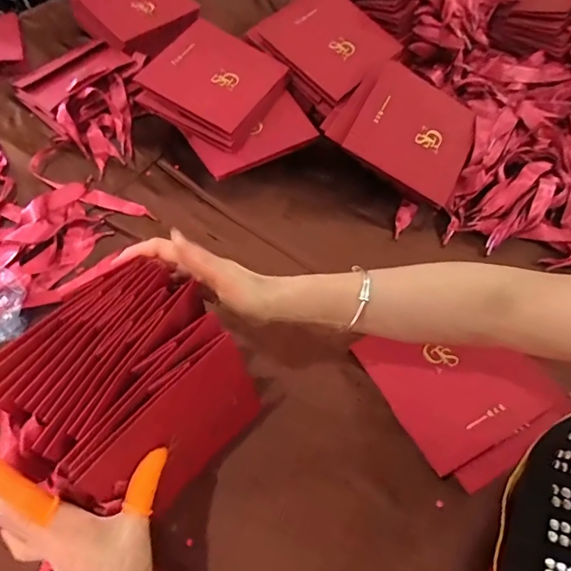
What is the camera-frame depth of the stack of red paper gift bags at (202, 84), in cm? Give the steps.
Opposite edges: (155, 56), (263, 118)
Physical span parallel to the image plane ≈ 15.3 cm
Apparent span = sqrt((263 - 155)^2 + (118 - 56)^2) = 125 px
Focal length ≈ 450 px
Distance from the camera = focal length * physical span / apparent span = 450 * 15.3 / 125 = 55.1 cm
